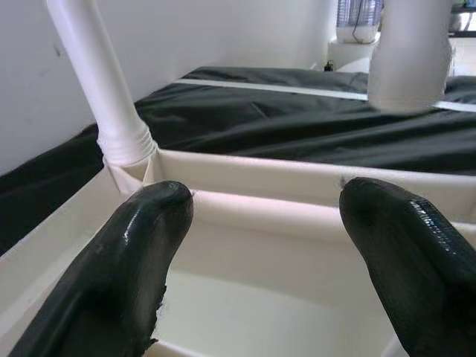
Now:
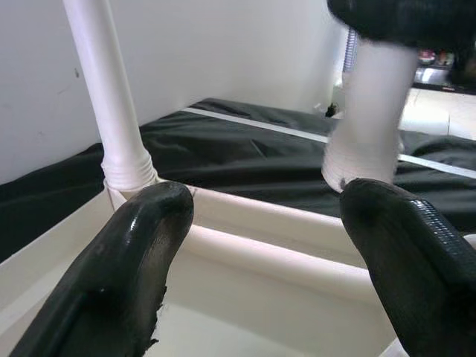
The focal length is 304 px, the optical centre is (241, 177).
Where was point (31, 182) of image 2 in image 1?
[30, 170]
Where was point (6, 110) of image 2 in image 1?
out of view
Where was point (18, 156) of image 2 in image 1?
[12, 145]
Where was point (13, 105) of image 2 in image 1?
out of view
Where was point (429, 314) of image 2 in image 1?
on the gripper
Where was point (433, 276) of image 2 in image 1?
on the gripper
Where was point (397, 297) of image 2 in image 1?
on the gripper
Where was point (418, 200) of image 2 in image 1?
on the gripper
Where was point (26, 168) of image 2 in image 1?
[22, 157]
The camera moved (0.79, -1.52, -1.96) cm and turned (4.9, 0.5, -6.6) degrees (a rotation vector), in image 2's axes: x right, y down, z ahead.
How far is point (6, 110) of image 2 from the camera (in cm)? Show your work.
Match in image 1: out of view, so can't triangulate
Depth by eye ≈ 40.9 cm
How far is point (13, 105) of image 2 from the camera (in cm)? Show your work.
Match in image 1: out of view, so can't triangulate
Depth by eye ≈ 41.4 cm
